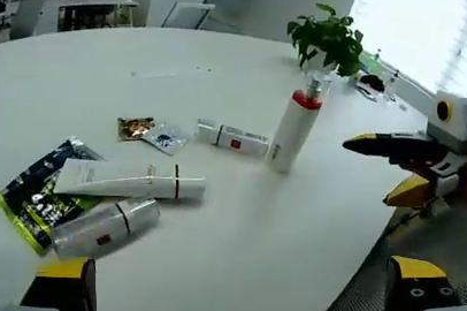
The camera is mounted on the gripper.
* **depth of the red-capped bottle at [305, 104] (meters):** 0.325
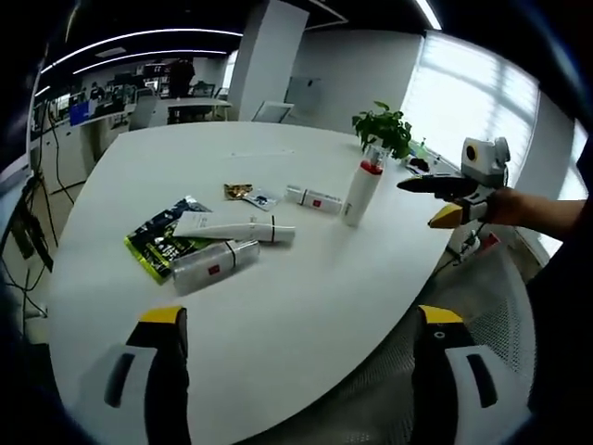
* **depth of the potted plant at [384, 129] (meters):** 0.888
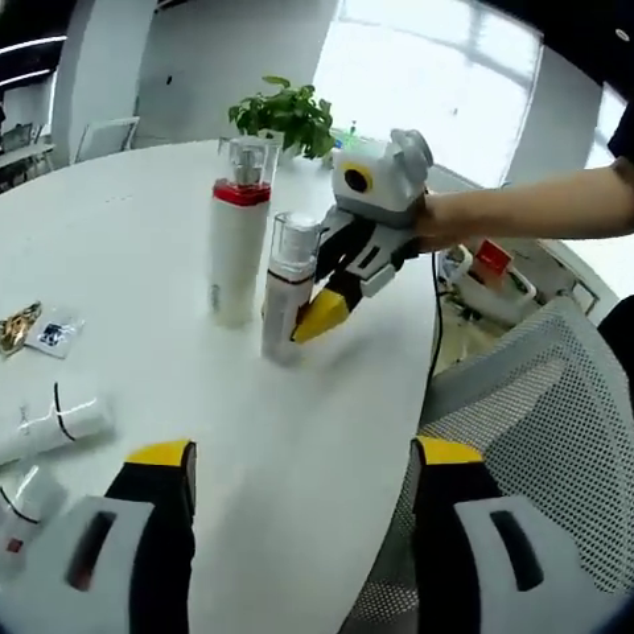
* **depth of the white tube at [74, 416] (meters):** 0.127
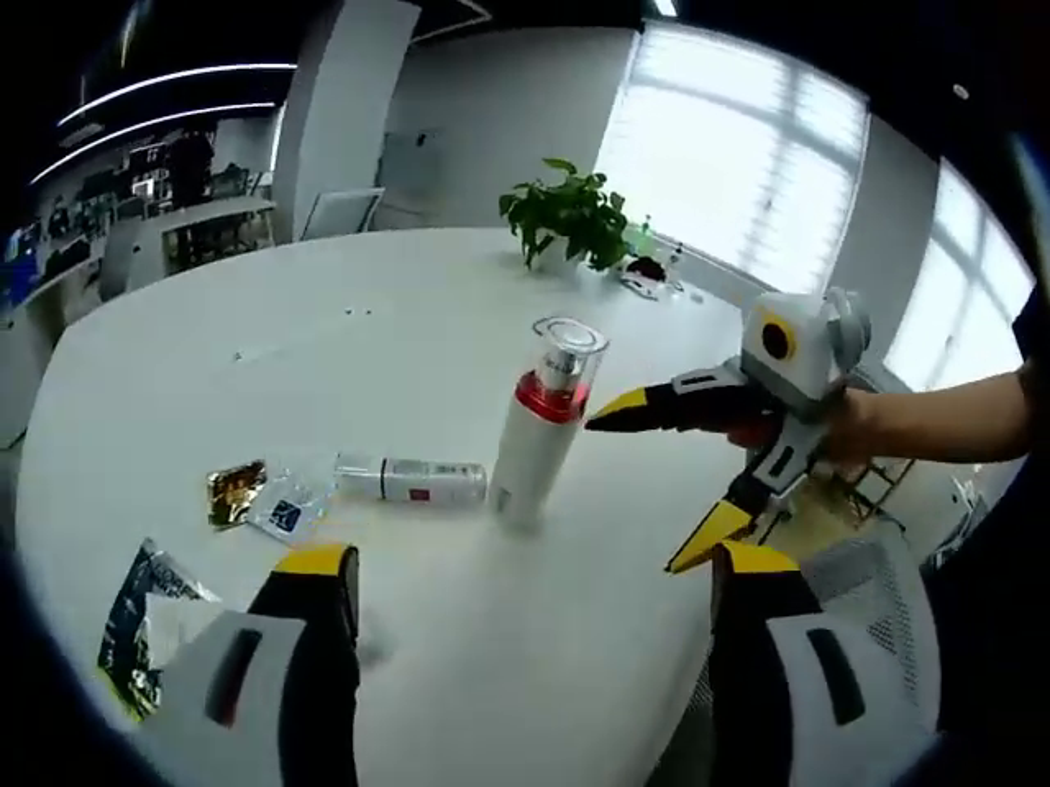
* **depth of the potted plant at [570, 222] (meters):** 0.801
